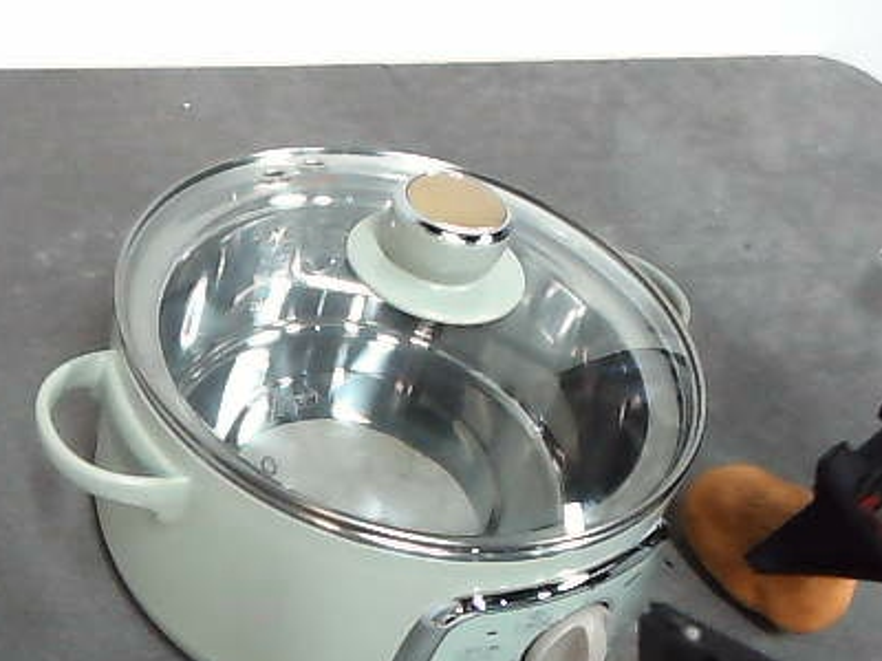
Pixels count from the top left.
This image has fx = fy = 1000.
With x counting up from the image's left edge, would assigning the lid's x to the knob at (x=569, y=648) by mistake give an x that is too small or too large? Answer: too small
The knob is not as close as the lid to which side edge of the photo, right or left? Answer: left
